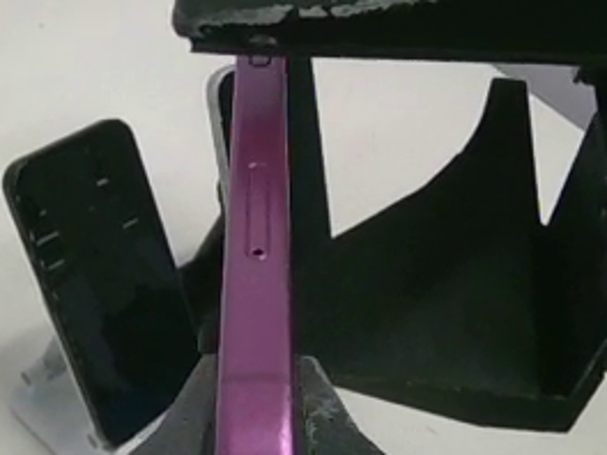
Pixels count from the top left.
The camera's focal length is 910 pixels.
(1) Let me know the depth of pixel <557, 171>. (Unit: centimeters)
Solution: 77.5
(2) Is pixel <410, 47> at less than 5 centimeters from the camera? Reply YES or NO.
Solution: NO.
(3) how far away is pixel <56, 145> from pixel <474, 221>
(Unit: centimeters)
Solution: 23.1
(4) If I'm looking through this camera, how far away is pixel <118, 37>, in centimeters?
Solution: 75.2
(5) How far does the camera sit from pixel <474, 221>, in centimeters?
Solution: 22.3
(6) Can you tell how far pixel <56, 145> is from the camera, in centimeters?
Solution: 39.5
